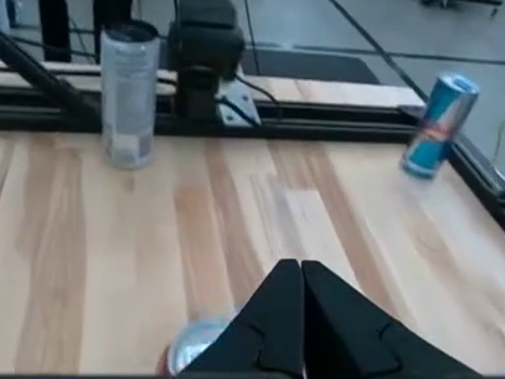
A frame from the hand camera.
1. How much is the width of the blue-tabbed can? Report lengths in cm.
5 cm
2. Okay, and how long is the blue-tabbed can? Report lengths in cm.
13 cm
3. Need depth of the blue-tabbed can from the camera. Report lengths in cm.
57 cm
